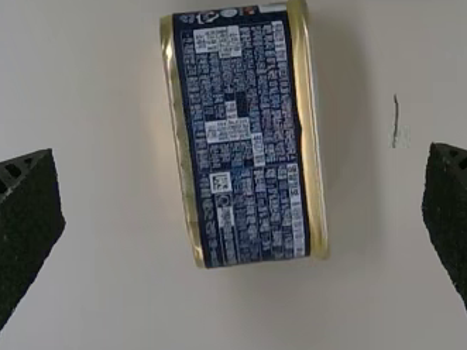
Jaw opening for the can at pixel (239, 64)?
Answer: 0.049 m
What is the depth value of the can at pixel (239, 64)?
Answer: 0.186 m
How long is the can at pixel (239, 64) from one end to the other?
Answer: 0.090 m
